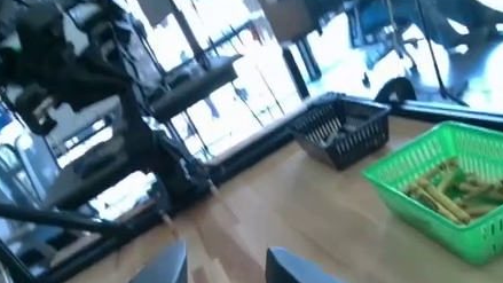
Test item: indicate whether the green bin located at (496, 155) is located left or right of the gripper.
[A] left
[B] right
[B]
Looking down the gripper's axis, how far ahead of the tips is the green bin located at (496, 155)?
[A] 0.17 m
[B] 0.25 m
[B]
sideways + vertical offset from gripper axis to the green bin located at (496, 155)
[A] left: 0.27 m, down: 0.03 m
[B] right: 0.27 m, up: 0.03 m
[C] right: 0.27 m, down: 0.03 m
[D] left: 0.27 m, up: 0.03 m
[C]
